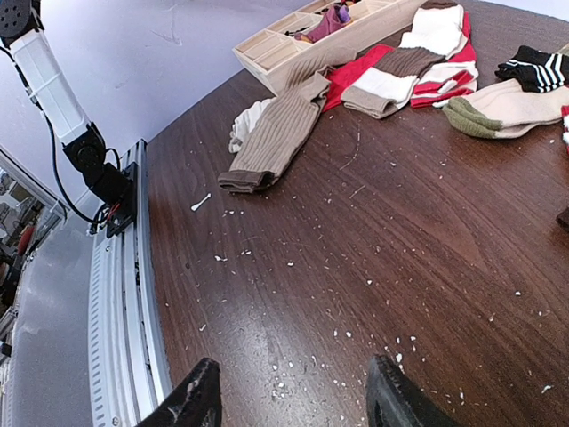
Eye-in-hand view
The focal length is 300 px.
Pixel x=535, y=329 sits 14 cm from the camera.
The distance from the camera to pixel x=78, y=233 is 53 cm.
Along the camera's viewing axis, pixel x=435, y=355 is 16 cm out.
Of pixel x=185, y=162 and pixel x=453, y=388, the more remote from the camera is pixel x=185, y=162.
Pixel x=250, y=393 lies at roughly 20 cm from the camera.
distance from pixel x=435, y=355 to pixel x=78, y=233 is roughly 65 cm
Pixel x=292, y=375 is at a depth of 20 cm.
